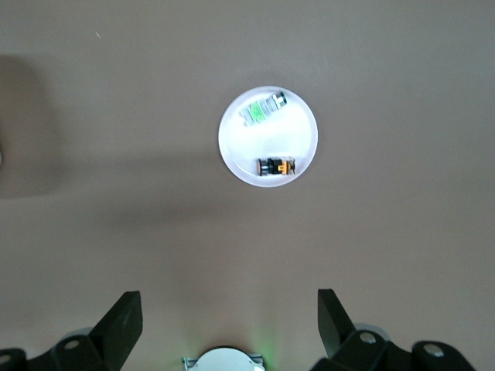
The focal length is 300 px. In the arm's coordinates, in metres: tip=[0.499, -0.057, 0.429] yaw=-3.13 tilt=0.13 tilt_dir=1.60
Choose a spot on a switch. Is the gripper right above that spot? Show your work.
Switch: at (277, 165)
Going straight down, the gripper lands at: (240, 164)
Offset right in the picture ≈ 0.068 m
Offset up in the picture ≈ 0.002 m
Picture right, in the arm's axes = (cos(yaw), sin(yaw)) = (cos(-3.13), sin(-3.13)) = (-1.000, -0.012)
Picture up, in the arm's axes = (-sin(yaw), cos(yaw)) = (0.012, -1.000)
Move = offset right × picture right + offset up × picture up = 0.068 × (-1.000, -0.012) + 0.002 × (0.012, -1.000) = (-0.068, -0.003) m
New position = tip + move = (0.499, -0.057) + (-0.068, -0.003) = (0.431, -0.060) m
Distance to move = √((-0.068)² + (-0.003)²) = 0.068 m
Lined up (within 0.02 m)? 0.068 ≥ 0.02, so no
